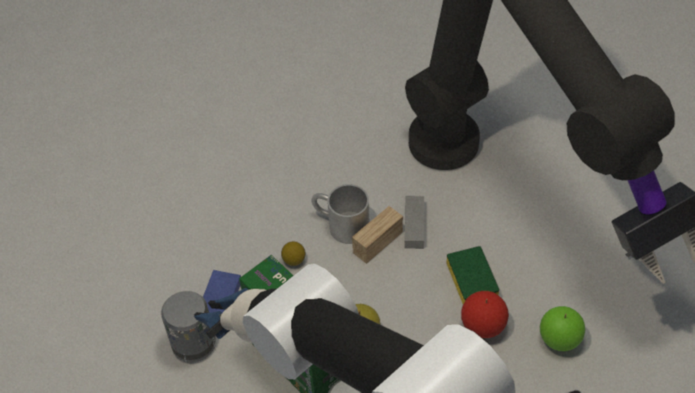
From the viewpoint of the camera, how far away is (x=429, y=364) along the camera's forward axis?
3.233 feet

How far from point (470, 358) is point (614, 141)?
57.5 cm

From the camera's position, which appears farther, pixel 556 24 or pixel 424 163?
pixel 424 163

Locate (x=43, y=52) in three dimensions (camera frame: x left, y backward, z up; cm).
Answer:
(62.8, -222.7, 29.8)

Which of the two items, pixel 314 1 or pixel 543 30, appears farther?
pixel 314 1

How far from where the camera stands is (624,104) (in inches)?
57.93

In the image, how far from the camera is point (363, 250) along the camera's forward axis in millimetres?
1853

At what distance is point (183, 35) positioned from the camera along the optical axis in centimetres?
224.4

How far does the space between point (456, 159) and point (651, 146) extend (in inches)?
20.56

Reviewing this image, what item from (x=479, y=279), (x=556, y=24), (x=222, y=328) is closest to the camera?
(x=222, y=328)

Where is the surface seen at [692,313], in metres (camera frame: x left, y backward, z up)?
(-0.574, -1.794, -0.195)

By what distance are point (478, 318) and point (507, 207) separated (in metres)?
0.29

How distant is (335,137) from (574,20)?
0.66m

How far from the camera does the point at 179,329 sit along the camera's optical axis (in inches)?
66.26

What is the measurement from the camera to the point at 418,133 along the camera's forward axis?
2.01m

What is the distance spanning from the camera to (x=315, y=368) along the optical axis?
1.61m

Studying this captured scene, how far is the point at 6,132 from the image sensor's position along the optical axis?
2095 mm
